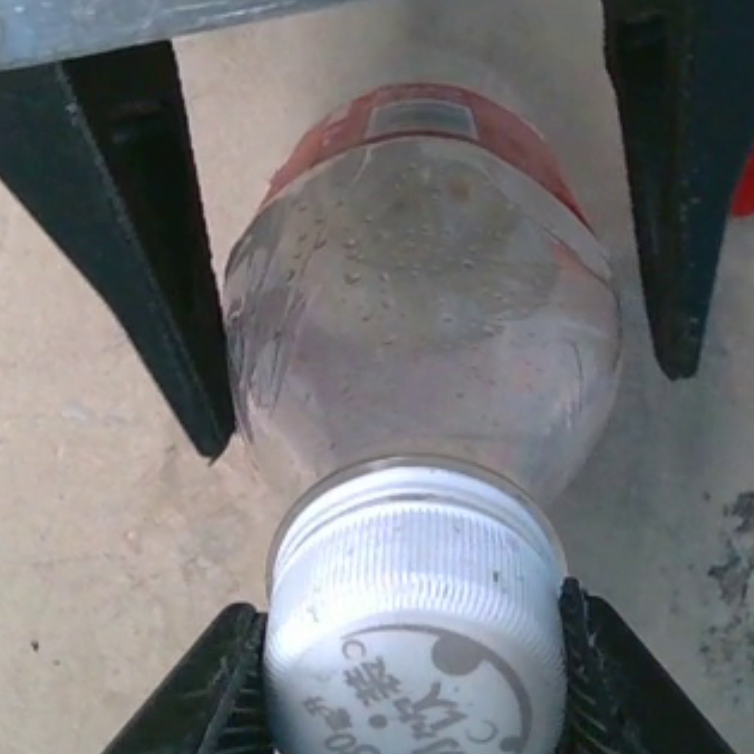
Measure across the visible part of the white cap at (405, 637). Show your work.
True span ≈ 2.7 cm
Endpoints: (266, 637), (561, 637)
Span in the image = 561 - 266 = 295 px
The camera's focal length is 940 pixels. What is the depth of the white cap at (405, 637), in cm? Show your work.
Depth = focal length · true span / span in the image = 940 · 2.7 / 295 = 8.6 cm
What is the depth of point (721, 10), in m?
0.124
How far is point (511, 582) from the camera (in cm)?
8.7
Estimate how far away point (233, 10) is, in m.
0.071
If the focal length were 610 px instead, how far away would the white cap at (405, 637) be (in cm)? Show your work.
Depth = focal length · true span / span in the image = 610 · 2.7 / 295 = 5.6 cm
